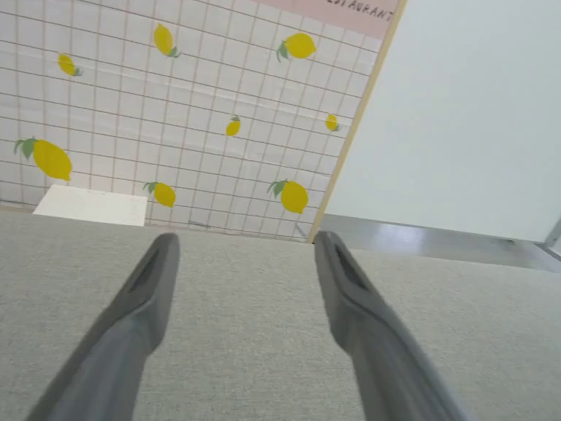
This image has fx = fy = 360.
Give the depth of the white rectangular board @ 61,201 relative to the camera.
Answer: 785 mm
